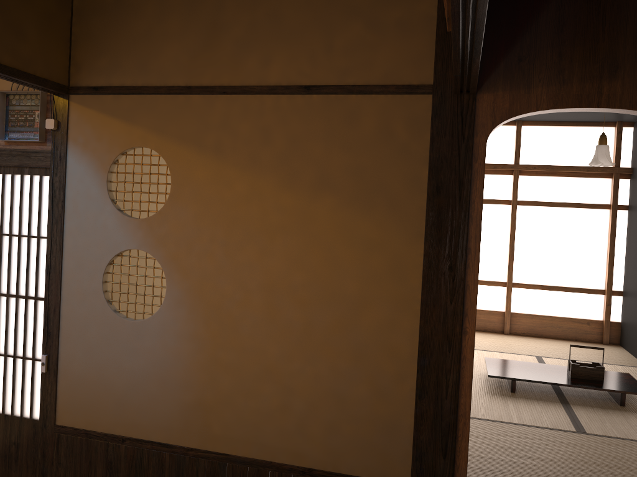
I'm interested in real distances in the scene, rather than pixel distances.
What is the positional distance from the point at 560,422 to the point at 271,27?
3232 millimetres

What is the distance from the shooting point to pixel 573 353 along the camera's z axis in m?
5.88

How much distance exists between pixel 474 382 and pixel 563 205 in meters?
2.92

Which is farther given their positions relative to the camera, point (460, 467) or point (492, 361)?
point (492, 361)

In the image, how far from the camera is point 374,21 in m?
2.86

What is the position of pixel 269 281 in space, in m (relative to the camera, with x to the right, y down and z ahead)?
(-0.27, 0.32, 3.01)

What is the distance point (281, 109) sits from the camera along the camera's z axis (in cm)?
298

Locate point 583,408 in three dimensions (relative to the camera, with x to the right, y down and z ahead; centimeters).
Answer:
(199, 140, 414)

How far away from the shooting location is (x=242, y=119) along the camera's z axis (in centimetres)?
304

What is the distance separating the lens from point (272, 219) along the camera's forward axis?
118 inches

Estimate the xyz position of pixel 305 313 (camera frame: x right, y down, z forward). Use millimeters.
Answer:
(-72, 488, 2961)

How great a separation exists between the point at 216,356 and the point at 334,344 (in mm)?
690

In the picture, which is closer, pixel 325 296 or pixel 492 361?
pixel 325 296

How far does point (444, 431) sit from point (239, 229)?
4.92 ft

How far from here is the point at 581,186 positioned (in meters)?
10.5

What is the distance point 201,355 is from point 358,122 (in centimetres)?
156

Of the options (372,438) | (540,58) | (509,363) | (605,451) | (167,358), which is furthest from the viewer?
(509,363)

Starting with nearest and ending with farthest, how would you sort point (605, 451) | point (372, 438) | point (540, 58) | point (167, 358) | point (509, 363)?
1. point (540, 58)
2. point (372, 438)
3. point (167, 358)
4. point (605, 451)
5. point (509, 363)

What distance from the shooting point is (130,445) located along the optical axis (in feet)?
10.6

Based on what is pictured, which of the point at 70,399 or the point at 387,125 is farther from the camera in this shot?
the point at 70,399

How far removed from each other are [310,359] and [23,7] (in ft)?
7.96

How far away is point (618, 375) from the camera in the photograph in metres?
4.68

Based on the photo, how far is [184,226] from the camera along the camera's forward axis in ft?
10.3
